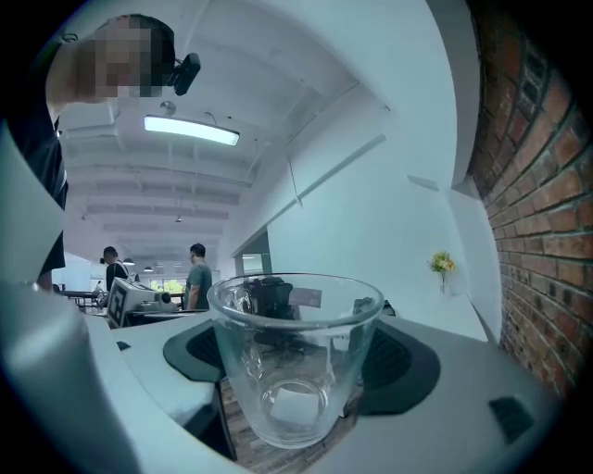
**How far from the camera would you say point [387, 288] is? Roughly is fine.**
99 cm or so.

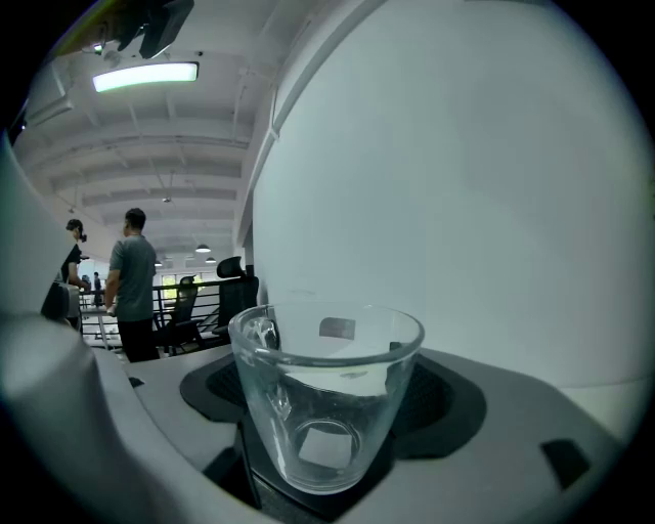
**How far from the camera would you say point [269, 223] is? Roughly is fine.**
112 cm or so.

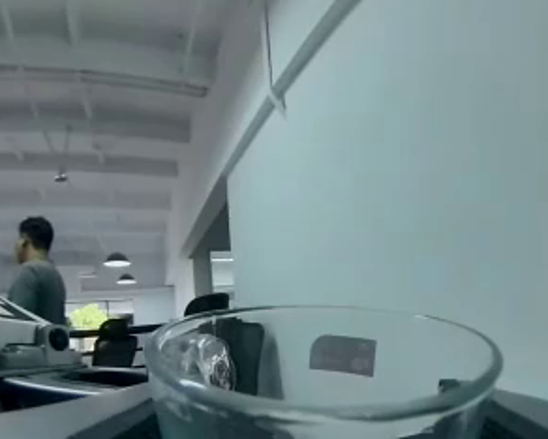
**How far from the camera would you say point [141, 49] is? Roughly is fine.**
246 cm or so.

